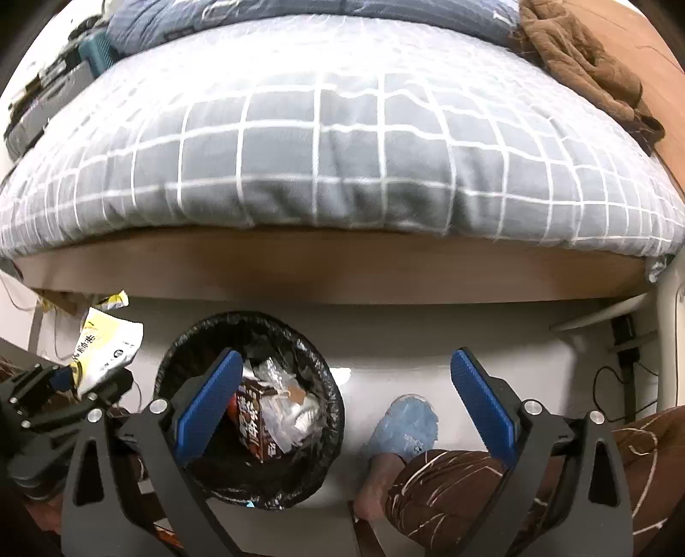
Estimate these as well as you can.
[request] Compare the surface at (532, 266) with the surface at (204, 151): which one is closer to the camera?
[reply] surface at (204, 151)
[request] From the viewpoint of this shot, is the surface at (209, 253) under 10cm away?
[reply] no
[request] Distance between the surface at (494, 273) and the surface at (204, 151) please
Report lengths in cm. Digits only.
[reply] 31.8
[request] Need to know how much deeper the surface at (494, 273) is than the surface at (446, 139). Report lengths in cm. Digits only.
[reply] 13.3
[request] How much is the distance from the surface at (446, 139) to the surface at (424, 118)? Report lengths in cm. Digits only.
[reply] 2.2
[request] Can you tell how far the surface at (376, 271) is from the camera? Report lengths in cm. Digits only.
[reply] 28.1
